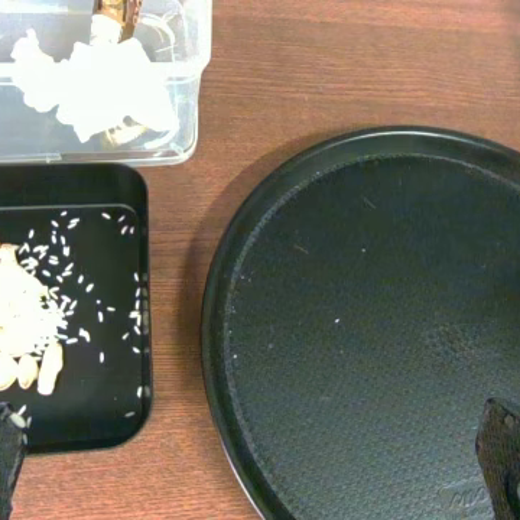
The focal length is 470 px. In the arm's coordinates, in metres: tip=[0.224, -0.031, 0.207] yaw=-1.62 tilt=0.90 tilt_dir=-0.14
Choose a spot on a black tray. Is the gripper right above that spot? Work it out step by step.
Black tray: pixel (16, 197)
Spot straight below the gripper: (210, 463)
Offset right in the picture ≈ -0.150 m
Offset up in the picture ≈ 0.175 m
Picture right, in the arm's axes = (cos(yaw), sin(yaw)) = (cos(-1.62), sin(-1.62)) = (-0.049, -0.999)
Picture up, in the arm's axes = (-sin(yaw), cos(yaw)) = (0.999, -0.049)
Move = offset right × picture right + offset up × picture up = -0.150 × (-0.049, -0.999) + 0.175 × (0.999, -0.049) = (0.182, 0.141) m
New position = tip + move = (0.224, -0.031) + (0.182, 0.141) = (0.406, 0.110) m
Distance to move = √(0.182² + 0.141²) = 0.230 m
Lined up (within 0.02 m)? 0.230 ≥ 0.02, so no
